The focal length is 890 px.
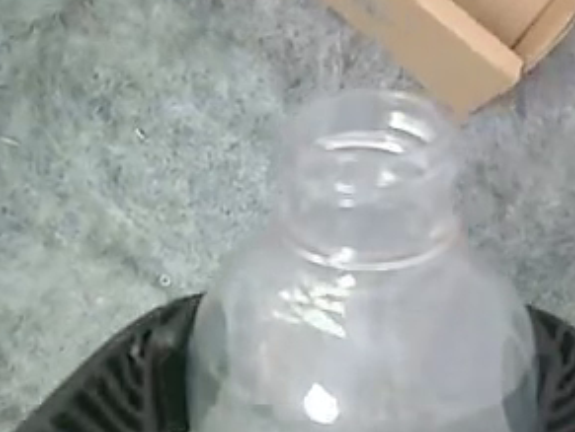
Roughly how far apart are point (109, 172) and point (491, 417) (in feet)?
0.51

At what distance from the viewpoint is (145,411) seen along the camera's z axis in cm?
10.9

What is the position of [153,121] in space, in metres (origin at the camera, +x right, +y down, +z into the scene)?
(-0.037, -0.026, 0.247)

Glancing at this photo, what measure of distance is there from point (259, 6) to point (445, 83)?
2.26 inches

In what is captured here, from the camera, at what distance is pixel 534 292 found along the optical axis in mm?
252

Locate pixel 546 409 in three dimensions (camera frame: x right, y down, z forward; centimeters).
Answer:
(3.2, 2.4, 10.9)

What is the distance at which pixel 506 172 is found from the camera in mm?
252

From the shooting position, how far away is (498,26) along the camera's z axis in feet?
0.82

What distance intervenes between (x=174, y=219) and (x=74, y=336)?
0.04m

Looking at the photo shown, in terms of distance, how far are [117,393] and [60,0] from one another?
0.16 metres

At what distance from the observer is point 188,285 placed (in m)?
0.24

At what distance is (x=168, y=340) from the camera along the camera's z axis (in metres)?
0.12

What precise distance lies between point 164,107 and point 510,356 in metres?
0.15

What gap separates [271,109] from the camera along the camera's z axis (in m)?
0.25

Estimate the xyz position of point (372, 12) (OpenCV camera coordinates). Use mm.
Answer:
(22, -52, 226)

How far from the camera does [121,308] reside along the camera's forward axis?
244 millimetres

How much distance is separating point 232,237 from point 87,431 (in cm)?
14.4

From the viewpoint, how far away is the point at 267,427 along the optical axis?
0.386ft
